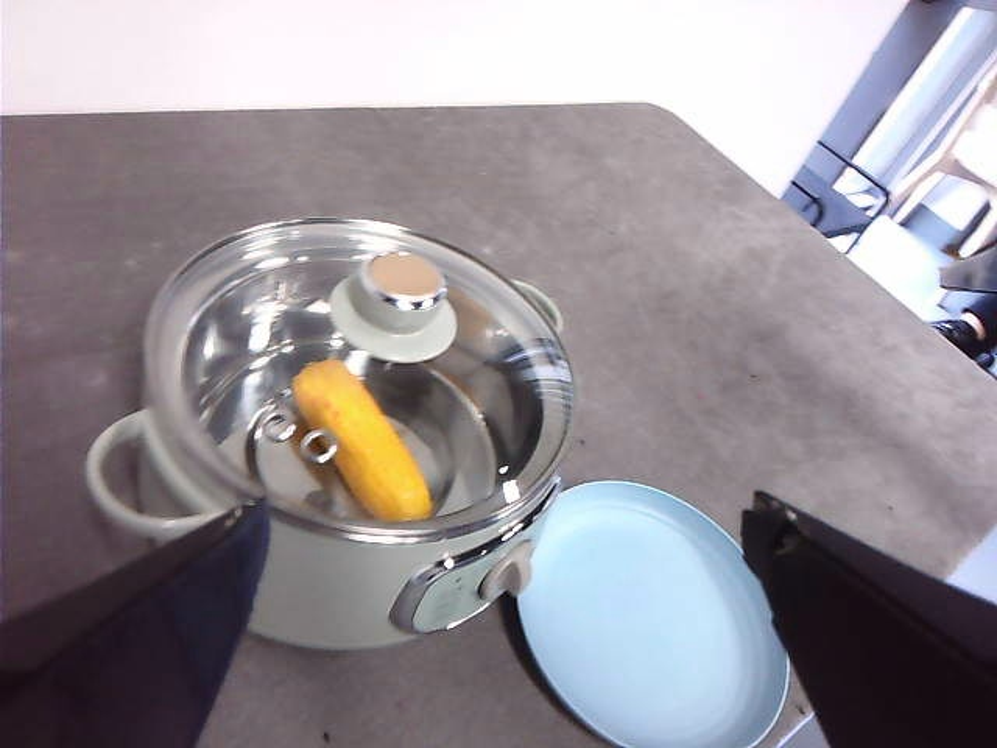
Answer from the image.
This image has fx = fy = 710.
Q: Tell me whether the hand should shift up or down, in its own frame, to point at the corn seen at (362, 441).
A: Go down.
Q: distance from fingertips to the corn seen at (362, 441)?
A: Something like 30.4 centimetres.
